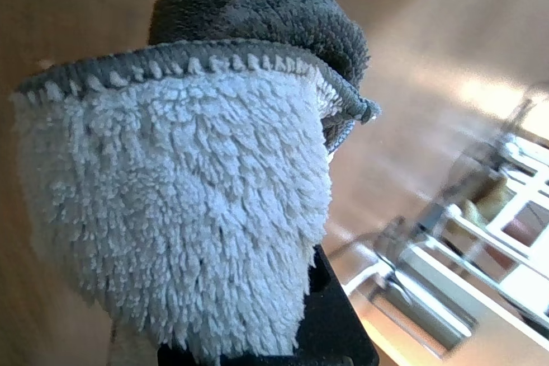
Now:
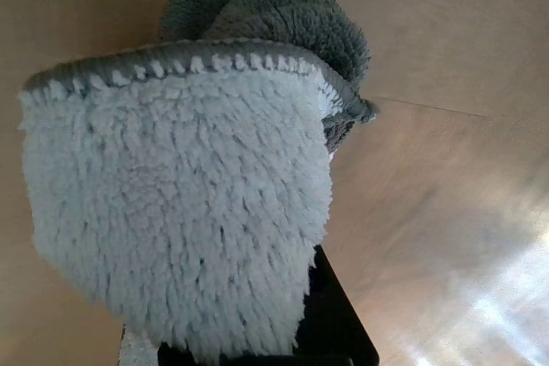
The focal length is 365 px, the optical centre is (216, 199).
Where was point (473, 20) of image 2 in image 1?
out of view
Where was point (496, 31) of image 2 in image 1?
out of view
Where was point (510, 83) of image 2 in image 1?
out of view
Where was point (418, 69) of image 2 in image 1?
out of view
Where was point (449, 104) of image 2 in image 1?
out of view
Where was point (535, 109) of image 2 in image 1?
out of view
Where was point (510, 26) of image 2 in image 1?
out of view
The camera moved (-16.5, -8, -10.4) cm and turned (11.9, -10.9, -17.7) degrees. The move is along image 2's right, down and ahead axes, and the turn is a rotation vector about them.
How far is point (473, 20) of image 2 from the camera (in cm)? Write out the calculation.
Same point in image 1: out of view, so can't triangulate
Depth ≈ 23.7 cm
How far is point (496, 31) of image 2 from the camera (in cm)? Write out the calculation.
Same point in image 1: out of view, so can't triangulate
Depth ≈ 24.9 cm
